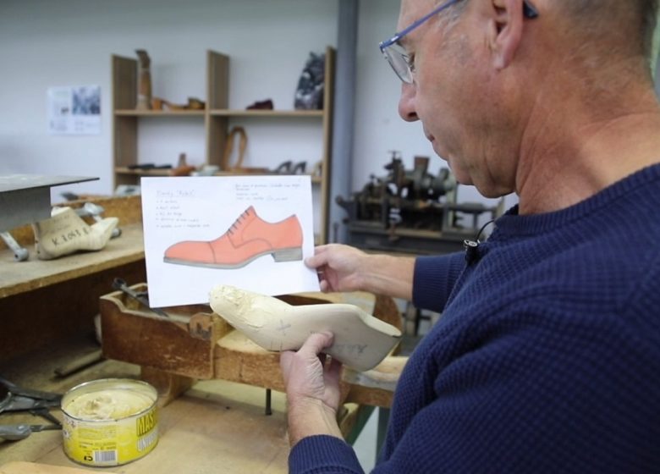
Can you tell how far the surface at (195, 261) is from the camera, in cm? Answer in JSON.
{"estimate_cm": 120.3}
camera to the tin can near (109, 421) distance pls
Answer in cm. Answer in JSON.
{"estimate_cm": 104.8}
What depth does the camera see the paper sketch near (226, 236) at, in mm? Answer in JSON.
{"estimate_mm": 1234}
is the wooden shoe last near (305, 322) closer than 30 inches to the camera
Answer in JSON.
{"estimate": false}
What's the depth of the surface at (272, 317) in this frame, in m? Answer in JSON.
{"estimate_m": 1.108}
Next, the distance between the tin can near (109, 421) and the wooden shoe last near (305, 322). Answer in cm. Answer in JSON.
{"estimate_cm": 31.3}
